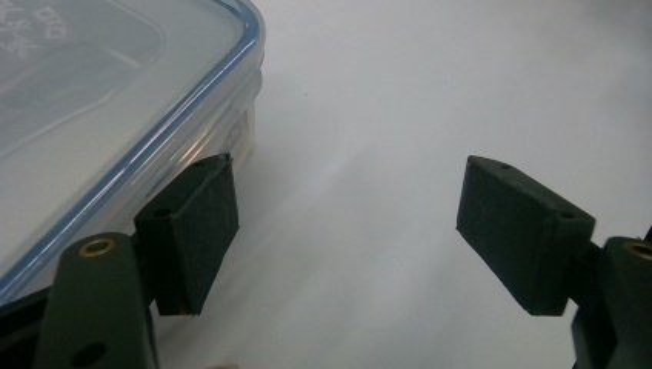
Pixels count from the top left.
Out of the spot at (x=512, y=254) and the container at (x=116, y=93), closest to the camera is the spot at (x=512, y=254).
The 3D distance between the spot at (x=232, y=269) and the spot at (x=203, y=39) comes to 13 cm.
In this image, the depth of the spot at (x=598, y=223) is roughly 18 cm.
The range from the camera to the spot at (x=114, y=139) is 15 cm.
